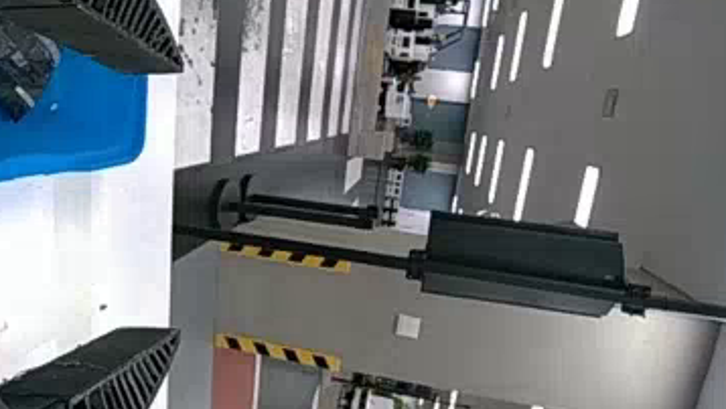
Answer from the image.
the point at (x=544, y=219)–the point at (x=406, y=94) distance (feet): 15.9
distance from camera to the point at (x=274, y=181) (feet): 11.1
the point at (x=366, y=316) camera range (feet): 8.2
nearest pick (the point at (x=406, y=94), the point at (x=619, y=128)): point at (x=619, y=128)
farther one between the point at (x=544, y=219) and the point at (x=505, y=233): point at (x=544, y=219)
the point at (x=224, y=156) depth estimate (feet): 8.0
